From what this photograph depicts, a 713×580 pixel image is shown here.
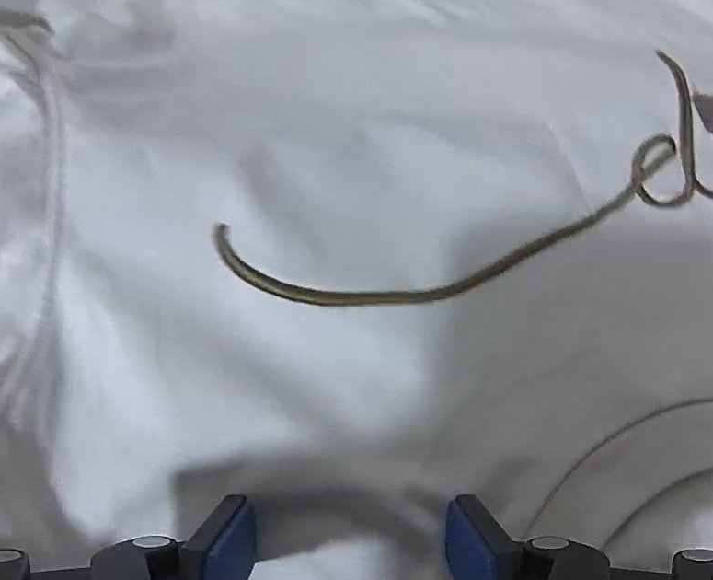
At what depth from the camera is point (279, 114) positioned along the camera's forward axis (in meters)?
0.238

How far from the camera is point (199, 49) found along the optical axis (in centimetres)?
26.2

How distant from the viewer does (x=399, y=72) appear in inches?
10.46

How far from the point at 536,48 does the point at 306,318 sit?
18.3 cm

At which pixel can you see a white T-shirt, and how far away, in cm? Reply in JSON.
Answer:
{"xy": [337, 98], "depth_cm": 25.0}

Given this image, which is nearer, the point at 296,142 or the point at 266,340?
the point at 266,340

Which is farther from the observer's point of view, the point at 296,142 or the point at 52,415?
the point at 296,142

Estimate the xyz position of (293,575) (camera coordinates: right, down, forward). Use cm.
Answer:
(-1.5, 6.8, 15.5)

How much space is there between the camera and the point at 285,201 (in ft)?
0.682

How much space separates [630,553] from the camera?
15.9 centimetres

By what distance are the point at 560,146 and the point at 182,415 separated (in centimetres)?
16.7

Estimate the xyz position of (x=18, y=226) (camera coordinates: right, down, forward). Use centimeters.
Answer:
(-9.5, -2.0, 17.7)

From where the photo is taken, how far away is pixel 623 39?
30.8 centimetres

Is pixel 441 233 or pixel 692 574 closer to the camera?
pixel 692 574

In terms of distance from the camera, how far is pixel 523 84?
27.0 centimetres

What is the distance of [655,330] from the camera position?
0.197m

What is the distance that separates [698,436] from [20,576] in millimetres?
173

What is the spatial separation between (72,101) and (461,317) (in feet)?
0.449
